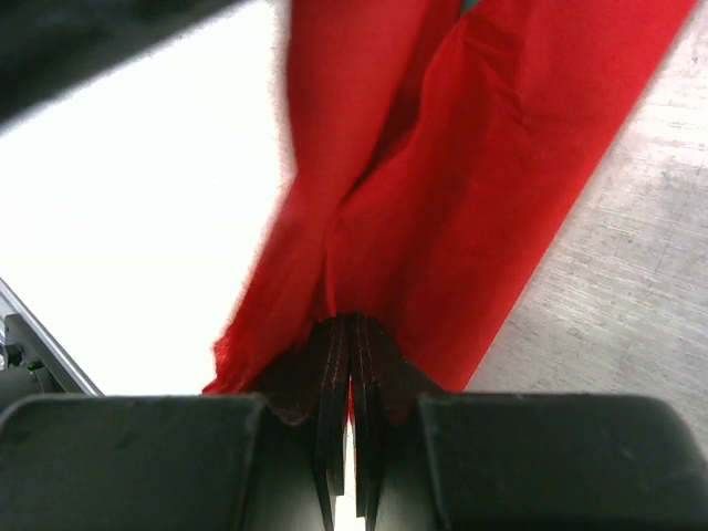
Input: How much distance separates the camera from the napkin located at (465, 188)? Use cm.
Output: About 12.4 cm from the camera.
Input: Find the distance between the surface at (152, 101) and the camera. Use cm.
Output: About 23.2 cm from the camera.
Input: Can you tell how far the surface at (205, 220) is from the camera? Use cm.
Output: Close to 21.4 cm.
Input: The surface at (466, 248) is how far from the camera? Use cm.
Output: Its depth is about 12.6 cm.
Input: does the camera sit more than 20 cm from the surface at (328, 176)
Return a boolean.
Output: False
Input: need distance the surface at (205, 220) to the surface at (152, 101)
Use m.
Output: I get 0.077 m.
